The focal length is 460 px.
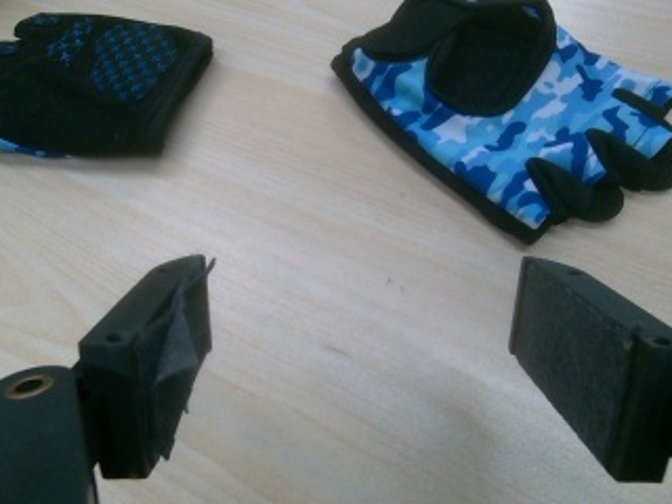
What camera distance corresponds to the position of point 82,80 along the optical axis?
0.613ft

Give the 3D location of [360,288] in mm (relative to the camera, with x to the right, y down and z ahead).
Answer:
(7, 12, 145)

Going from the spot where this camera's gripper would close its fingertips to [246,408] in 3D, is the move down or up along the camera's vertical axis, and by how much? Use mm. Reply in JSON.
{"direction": "down", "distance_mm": 38}

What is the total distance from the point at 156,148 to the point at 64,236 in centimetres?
4.6

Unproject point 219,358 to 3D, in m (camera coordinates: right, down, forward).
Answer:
(-0.035, 0.032, 0.136)

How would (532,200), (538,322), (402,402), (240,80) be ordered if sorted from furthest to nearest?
1. (240,80)
2. (532,200)
3. (402,402)
4. (538,322)

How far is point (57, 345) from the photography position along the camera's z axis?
140 mm

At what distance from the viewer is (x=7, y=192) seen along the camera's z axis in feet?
0.564

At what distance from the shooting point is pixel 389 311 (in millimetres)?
141

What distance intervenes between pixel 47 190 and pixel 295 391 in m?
0.126

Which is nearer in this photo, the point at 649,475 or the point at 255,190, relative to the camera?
the point at 649,475

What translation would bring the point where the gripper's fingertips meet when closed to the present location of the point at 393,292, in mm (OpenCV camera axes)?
(14, 6, 32)

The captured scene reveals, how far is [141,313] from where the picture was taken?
0.230 ft

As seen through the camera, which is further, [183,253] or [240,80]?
[240,80]

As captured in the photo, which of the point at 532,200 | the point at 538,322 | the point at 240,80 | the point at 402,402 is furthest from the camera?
the point at 240,80

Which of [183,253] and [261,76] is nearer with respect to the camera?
[183,253]

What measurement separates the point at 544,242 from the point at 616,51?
0.351 feet

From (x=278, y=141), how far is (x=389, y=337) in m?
0.089

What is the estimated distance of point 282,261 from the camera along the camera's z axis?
0.151 meters

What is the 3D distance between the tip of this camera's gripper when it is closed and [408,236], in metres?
0.048

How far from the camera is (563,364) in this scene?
8.4 cm

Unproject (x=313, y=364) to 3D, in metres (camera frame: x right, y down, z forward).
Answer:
(-0.007, 0.033, 0.134)

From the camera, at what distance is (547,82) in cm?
17.0

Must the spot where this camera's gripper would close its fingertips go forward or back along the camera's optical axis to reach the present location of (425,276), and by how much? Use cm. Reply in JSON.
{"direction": "forward", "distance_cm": 3.4}

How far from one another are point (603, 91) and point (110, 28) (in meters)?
0.209

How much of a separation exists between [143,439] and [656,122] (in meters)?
0.182

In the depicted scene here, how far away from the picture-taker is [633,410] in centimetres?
6.9
